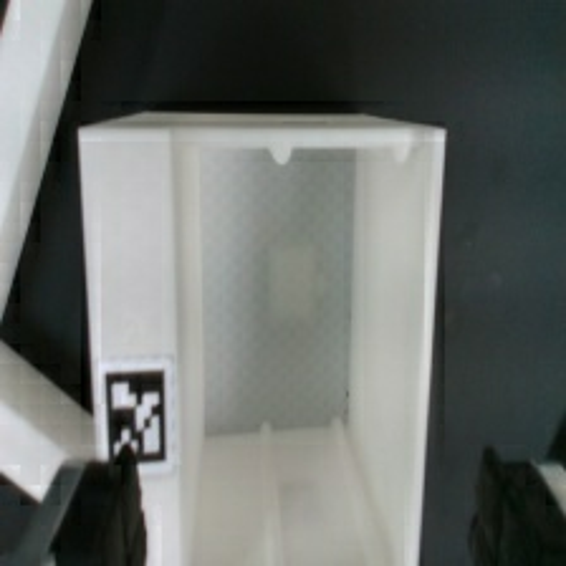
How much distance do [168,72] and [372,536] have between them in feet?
0.565

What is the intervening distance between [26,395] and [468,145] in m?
0.268

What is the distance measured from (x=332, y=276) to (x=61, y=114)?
159 millimetres

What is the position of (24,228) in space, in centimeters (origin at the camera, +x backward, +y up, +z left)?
(-21.7, 1.5, 14.3)

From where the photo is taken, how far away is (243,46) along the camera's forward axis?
0.726ft

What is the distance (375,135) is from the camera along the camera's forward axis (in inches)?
5.66

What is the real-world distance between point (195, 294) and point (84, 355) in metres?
0.079

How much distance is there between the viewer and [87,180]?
0.421ft

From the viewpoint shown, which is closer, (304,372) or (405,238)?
(405,238)

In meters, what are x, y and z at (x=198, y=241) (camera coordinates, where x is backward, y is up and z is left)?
(-0.222, 0.012, 0.049)

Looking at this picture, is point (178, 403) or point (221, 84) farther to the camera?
point (221, 84)

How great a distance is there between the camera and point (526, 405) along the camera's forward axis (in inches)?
10.79

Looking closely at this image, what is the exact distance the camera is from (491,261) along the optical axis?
0.256 metres

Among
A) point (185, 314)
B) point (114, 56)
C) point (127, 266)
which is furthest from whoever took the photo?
point (114, 56)

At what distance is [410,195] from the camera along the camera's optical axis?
158 millimetres

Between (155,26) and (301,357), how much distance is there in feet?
0.443

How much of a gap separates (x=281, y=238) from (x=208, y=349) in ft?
0.190

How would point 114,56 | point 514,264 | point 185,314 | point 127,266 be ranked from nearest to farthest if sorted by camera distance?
1. point 127,266
2. point 185,314
3. point 114,56
4. point 514,264

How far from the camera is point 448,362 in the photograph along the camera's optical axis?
263 millimetres

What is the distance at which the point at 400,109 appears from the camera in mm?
237

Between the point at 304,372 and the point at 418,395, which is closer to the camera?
the point at 418,395

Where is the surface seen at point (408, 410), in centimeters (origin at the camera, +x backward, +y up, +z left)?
(-16.6, -3.1, -5.0)

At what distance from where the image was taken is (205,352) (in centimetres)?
24.0
